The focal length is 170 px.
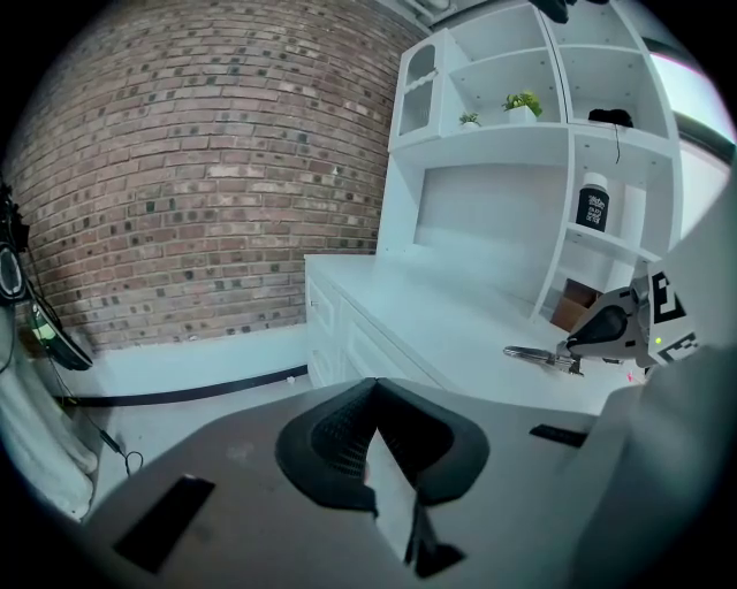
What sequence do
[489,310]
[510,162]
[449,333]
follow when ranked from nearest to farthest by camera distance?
[449,333] → [489,310] → [510,162]

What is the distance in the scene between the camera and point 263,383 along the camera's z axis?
834mm

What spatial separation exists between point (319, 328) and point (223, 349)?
1.850ft

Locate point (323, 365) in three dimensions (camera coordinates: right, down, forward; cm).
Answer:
(-18.8, 26.9, 62.8)

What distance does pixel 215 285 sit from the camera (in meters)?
0.600

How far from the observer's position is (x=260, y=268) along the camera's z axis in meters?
0.693

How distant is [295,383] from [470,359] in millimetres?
988

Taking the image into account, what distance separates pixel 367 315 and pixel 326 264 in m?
0.333

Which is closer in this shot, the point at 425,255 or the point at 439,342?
the point at 439,342

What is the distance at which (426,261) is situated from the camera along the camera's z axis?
87.9 cm

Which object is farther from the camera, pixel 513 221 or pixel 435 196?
pixel 435 196

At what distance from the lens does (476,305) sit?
390 mm

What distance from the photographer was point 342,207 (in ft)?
2.603

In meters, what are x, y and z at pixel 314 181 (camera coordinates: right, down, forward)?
(-0.253, -0.503, 0.672)

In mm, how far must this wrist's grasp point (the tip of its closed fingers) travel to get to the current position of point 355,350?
272

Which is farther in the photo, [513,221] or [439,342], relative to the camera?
[513,221]

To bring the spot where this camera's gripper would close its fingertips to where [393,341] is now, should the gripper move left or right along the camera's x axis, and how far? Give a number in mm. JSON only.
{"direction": "right", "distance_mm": 23}

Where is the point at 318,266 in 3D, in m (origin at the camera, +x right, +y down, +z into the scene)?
(-0.169, -0.090, 0.532)

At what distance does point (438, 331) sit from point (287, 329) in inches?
32.35

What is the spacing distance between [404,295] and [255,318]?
745 mm

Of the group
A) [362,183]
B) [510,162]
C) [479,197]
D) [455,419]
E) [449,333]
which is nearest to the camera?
[455,419]

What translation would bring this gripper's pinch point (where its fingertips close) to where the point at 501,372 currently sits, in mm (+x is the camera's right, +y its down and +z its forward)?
(157, 46, 74)

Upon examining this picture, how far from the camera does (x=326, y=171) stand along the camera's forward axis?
2.229 ft

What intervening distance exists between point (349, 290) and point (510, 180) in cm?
77.6

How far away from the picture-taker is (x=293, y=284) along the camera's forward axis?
2.644 ft

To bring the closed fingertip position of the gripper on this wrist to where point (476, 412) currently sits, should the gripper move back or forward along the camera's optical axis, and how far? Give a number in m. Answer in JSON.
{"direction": "back", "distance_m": 0.047}

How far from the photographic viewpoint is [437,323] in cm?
28.6
